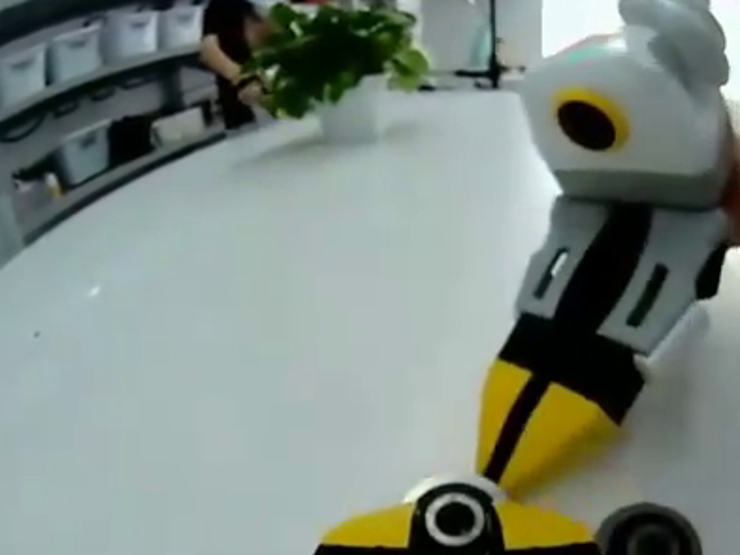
<question>Which object has the greater depth, the point at (531, 251) or the potted plant located at (337, 66)?</question>
<answer>the potted plant located at (337, 66)</answer>
<question>Find the distance between the point at (450, 522) and the camera. (in centimetres)</question>
<answer>roughly 11.1 cm</answer>
<question>Find the distance between the point at (358, 47) and the camera. (in centimetres)</question>
<answer>roughly 62.8 cm</answer>
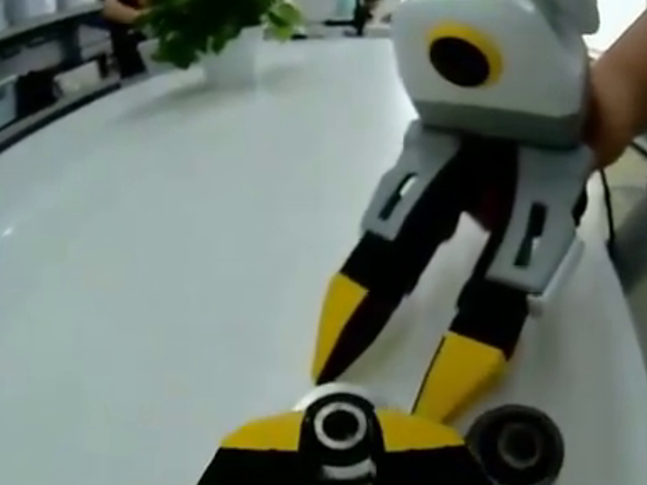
<question>Which object has the greater depth, the small metal wheel located at (341, 427) or the point at (111, 111)?</question>
<answer>the point at (111, 111)</answer>
<question>Find the distance between the point at (81, 140) and the camera. (in centimetres)</question>
<answer>roughly 53.3 cm</answer>
<question>Find the distance between the point at (74, 423) and the camera. (in centimetres)</question>
<answer>roughly 13.1 cm</answer>
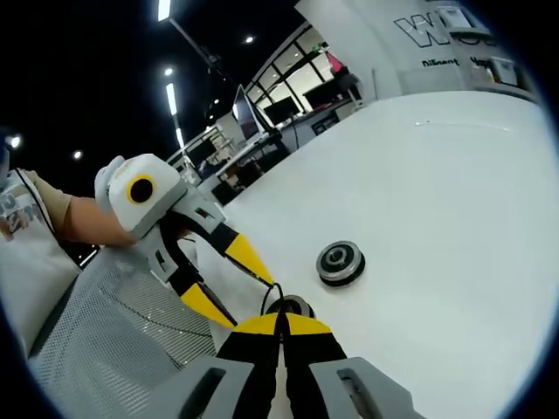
<question>Which object has the greater depth, the point at (281, 197) or the point at (131, 203)?</question>
<answer>the point at (281, 197)</answer>
<question>Find the distance between the point at (243, 259) and the camera. (in centimetres)</question>
<answer>roughly 14.0 cm</answer>
<question>Find the distance between the point at (350, 255) and the camera. (in centimetres)</question>
<answer>roughly 15.1 cm</answer>
